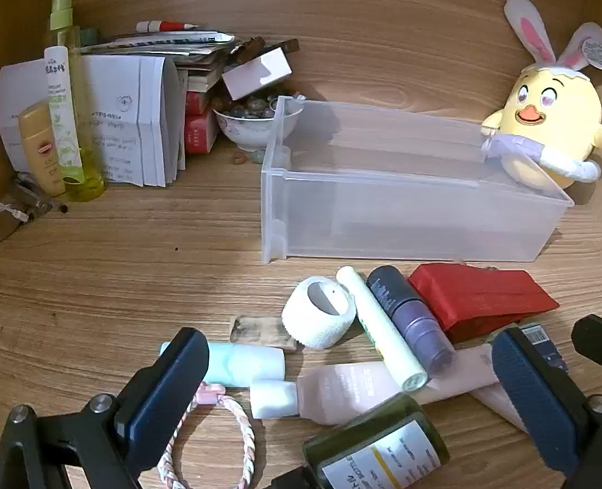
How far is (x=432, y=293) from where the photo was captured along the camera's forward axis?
0.683 ft

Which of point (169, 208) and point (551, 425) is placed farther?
point (169, 208)

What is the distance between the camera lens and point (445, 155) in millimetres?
361

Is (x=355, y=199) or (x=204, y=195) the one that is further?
(x=204, y=195)

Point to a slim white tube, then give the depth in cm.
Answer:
[385,331], 17.5 cm

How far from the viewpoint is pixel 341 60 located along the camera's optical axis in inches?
15.51

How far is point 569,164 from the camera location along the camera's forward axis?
29.1 centimetres

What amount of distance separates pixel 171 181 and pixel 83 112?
0.119 meters

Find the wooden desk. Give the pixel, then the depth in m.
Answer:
[73, 319], 0.198 m

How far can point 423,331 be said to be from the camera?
0.168 m

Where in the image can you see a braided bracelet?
(209,459)

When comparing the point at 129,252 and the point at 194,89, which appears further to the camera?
the point at 194,89

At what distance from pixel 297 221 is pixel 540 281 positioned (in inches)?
8.69

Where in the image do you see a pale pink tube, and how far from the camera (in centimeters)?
(346, 389), 16.3 centimeters

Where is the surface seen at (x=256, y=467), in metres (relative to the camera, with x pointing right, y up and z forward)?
(-0.026, -0.110, 0.143)

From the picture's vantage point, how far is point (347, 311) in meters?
0.192

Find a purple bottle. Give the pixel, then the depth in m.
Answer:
(415,319), 0.176 m

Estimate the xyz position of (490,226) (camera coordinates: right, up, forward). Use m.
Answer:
(0.148, 0.014, 0.239)

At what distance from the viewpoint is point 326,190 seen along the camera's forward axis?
0.707 feet

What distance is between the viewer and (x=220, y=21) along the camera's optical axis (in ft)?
1.156

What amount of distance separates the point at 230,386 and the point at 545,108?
1.421ft

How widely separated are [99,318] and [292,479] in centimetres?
16.5

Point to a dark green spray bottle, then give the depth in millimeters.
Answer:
(379, 459), 109 millimeters
